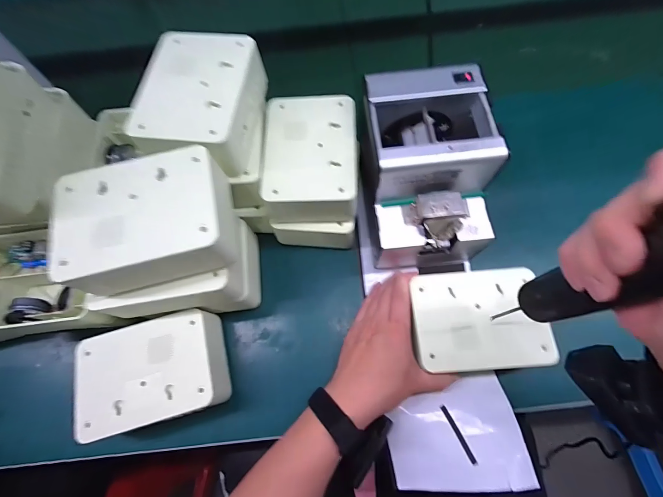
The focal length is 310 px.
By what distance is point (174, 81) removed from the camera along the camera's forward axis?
317 mm

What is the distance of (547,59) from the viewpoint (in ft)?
2.240

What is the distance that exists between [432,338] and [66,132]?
1.490 ft

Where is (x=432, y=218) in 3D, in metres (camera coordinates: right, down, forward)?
(0.106, -0.032, 0.330)

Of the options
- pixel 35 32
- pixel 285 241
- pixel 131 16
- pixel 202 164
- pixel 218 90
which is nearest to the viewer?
pixel 202 164

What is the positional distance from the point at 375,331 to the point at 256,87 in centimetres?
30.0

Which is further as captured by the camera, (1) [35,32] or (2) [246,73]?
(1) [35,32]

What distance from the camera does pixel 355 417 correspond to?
0.954 ft

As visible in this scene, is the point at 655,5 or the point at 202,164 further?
the point at 655,5

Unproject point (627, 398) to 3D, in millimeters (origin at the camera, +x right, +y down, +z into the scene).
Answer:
(194, 98, 205)

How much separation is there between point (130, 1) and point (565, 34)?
0.910m

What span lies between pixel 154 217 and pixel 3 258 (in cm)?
23.1

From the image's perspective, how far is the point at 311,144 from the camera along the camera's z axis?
353mm

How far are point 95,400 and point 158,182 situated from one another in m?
0.237

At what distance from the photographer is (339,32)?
0.551 metres

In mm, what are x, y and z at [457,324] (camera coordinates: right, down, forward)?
(136, 82, 339)

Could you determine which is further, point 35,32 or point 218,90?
point 35,32

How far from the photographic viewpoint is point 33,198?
0.996 ft

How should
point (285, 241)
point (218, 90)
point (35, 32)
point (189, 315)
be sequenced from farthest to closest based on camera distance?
1. point (35, 32)
2. point (285, 241)
3. point (189, 315)
4. point (218, 90)

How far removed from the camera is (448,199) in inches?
12.96

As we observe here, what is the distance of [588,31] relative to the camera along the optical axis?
65.1 centimetres

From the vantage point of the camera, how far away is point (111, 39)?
62.9 cm

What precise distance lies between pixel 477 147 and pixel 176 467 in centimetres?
88.7
